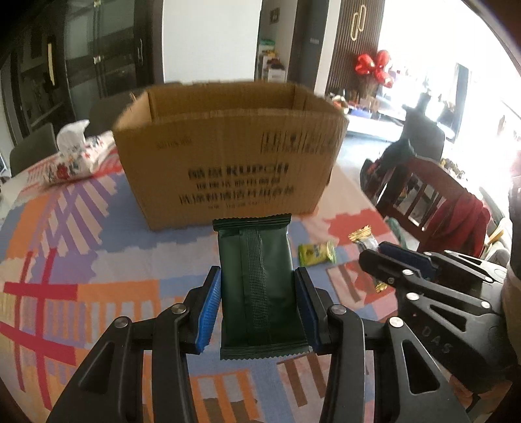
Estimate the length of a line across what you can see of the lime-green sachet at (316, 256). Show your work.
Real span ≈ 2.4 cm
Edges: (315, 244), (318, 264)
Span in pixels = sqrt((318 - 315)^2 + (264 - 244)^2) = 20 px
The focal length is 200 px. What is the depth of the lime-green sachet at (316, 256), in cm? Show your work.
Distance from the camera = focal length * real span / span in pixels = 200 * 2.4 / 20 = 24.0 cm
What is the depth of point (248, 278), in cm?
11.5
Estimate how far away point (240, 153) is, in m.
0.177
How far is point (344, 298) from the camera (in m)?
0.201
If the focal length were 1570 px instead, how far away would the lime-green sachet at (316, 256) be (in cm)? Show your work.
Distance from the camera = focal length * real span / span in pixels = 1570 * 2.4 / 20 = 188.4 cm
